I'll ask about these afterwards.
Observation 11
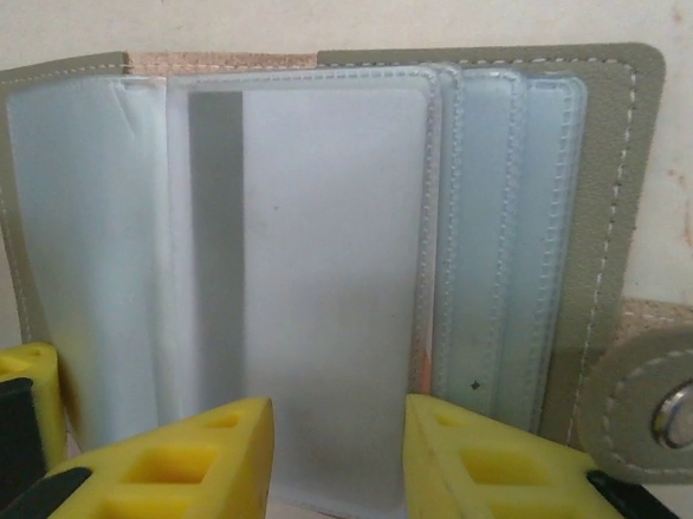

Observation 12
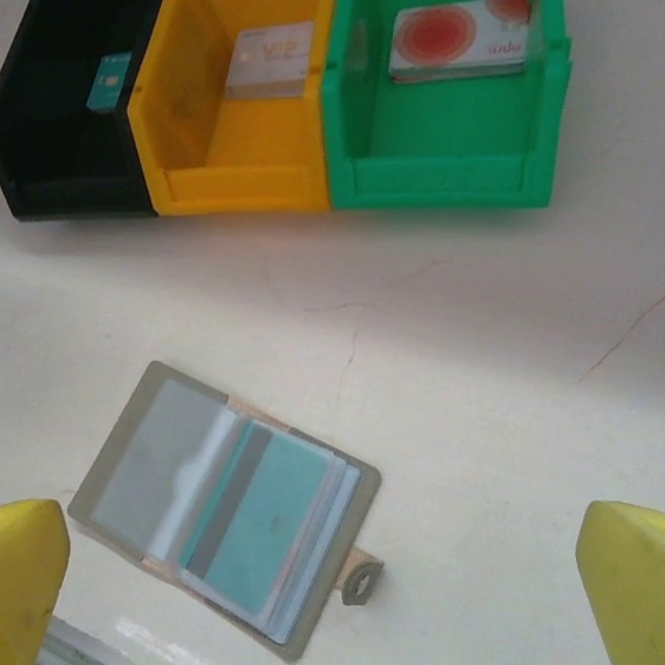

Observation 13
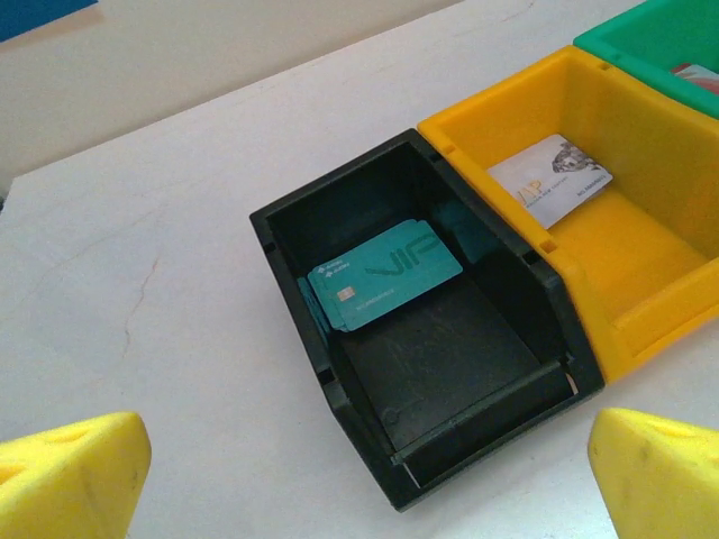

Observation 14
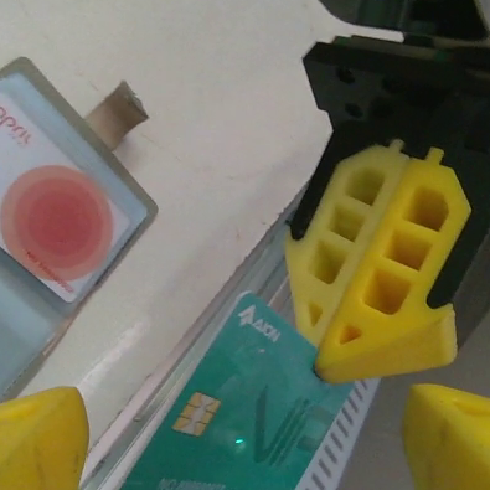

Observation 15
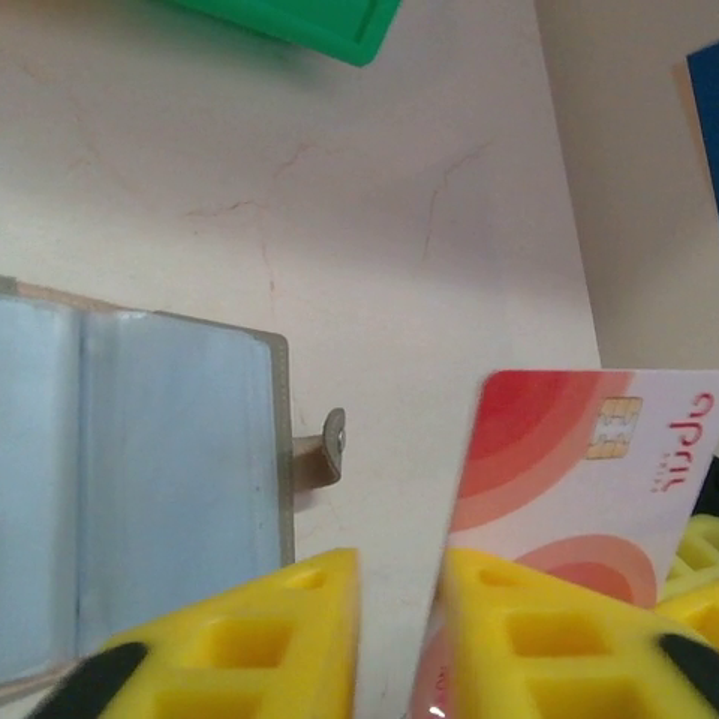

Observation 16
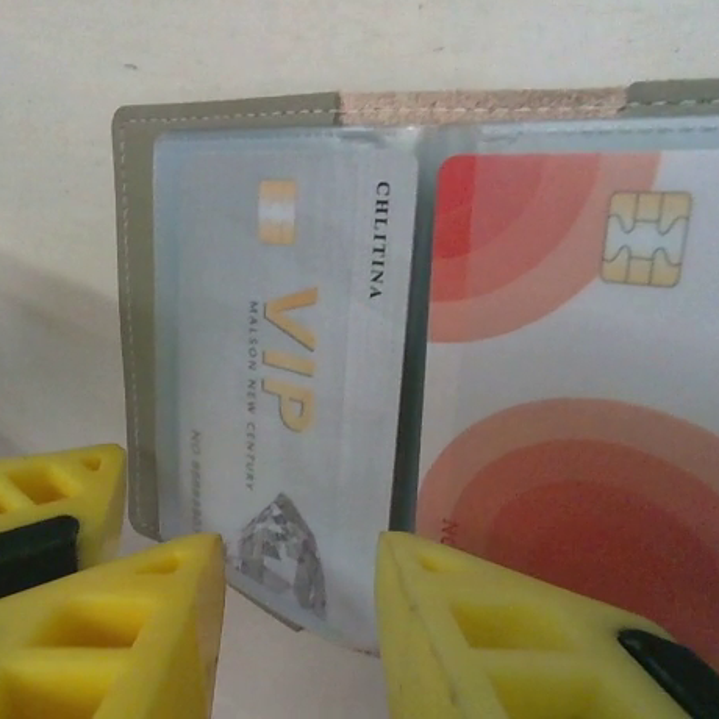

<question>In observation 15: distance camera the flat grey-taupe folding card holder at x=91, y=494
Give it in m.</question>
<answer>Estimated at 0.161 m.</answer>
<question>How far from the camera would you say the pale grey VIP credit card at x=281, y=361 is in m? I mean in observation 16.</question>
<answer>0.116 m from the camera.</answer>
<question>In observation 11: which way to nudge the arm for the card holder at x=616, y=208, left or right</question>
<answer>Right, as far as I can tell.</answer>
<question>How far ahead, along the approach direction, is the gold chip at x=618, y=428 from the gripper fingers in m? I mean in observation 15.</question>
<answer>Estimated 0.012 m.</answer>
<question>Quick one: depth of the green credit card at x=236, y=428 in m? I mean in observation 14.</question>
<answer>Roughly 0.109 m.</answer>
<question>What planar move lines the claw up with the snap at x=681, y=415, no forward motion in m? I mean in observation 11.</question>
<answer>The move is 0.047 m right and 0.025 m up.</answer>
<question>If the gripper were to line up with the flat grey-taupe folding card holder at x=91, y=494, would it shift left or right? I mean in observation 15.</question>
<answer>The flat grey-taupe folding card holder at x=91, y=494? left.</answer>
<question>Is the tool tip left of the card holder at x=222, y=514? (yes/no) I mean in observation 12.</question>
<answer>no</answer>
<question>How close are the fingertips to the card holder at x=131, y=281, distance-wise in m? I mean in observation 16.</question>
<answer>That's about 0.080 m.</answer>
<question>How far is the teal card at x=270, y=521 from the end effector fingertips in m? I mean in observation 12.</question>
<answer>0.205 m, roughly.</answer>
